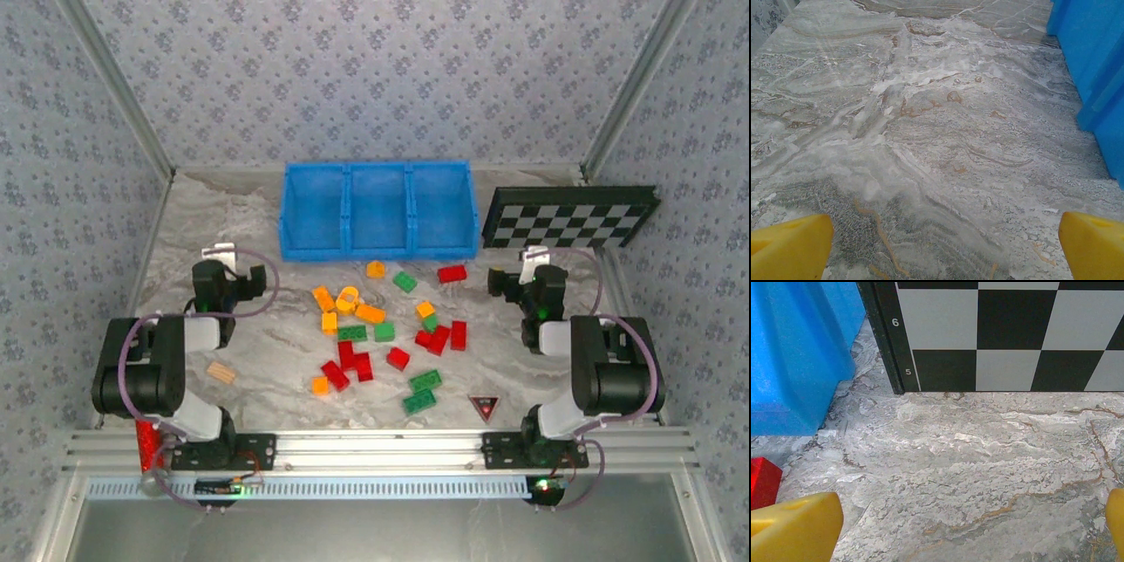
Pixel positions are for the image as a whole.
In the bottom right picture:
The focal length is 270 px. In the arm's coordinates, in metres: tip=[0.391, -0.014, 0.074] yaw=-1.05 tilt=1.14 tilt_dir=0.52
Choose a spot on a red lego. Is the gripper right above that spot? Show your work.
Red lego: at (762, 480)
Spot straight below the gripper: (974, 542)
Offset right in the image ≈ -0.113 m
Offset up in the image ≈ 0.027 m
Image right, in the arm's axes = (cos(yaw), sin(yaw)) = (cos(-1.05), sin(-1.05)) = (0.498, -0.867)
Image up, in the arm's axes = (-sin(yaw), cos(yaw)) = (0.867, 0.498)
Move = offset right × image right + offset up × image up = -0.113 × (0.498, -0.867) + 0.027 × (0.867, 0.498) = (-0.033, 0.111) m
New position = tip + move = (0.391, -0.014) + (-0.033, 0.111) = (0.358, 0.097) m
Length of the move = √((-0.033)² + 0.111²) = 0.116 m
Lined up (within 0.02 m)? 0.116 ≥ 0.02, so no
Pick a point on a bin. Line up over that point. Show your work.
Bin: at (792, 340)
Spot straight below the gripper: (974, 542)
Offset right in the image ≈ -0.089 m
Offset up in the image ≈ 0.076 m
Image right, in the arm's axes = (cos(yaw), sin(yaw)) = (cos(-1.05), sin(-1.05)) = (0.498, -0.867)
Image up, in the arm's axes = (-sin(yaw), cos(yaw)) = (0.867, 0.498)
Move = offset right × image right + offset up × image up = -0.089 × (0.498, -0.867) + 0.076 × (0.867, 0.498) = (0.022, 0.115) m
New position = tip + move = (0.391, -0.014) + (0.022, 0.115) = (0.413, 0.101) m
Length of the move = √(0.022² + 0.115²) = 0.117 m
Lined up before moving (within 0.02 m)? 0.117 ≥ 0.02, so no
